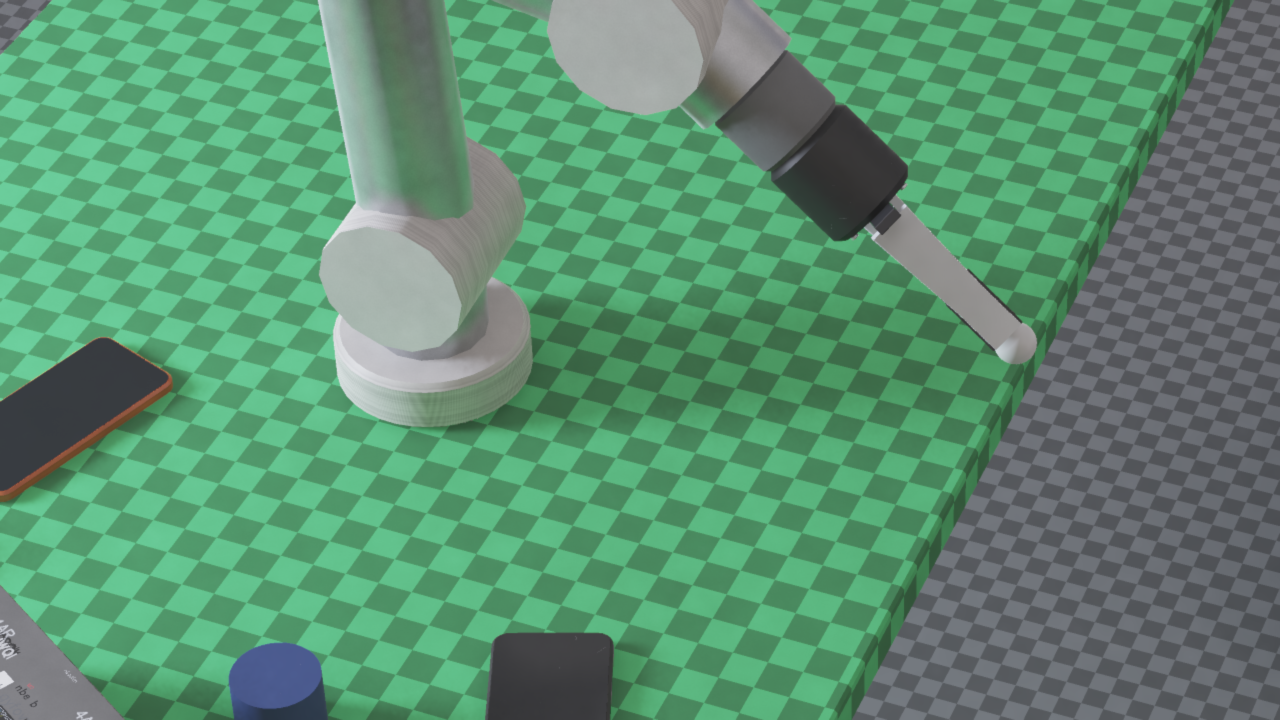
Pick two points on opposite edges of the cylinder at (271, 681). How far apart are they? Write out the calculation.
Real size ≈ 5.1 cm
Edge pixels: (229, 681), (322, 681)
Size in pixels = 322 − 229 = 93 px
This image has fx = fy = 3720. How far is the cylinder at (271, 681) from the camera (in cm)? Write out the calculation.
Distance from the camera = focal length × real size ÷ size in pixels = 3720 × 5.1 ÷ 93 = 204.0 cm
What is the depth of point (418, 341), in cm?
219.5
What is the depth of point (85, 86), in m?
2.51
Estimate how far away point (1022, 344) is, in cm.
208.0
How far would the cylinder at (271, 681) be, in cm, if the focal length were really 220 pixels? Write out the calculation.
Distance from the camera = focal length × real size ÷ size in pixels = 220 × 5.1 ÷ 93 = 12.1 cm
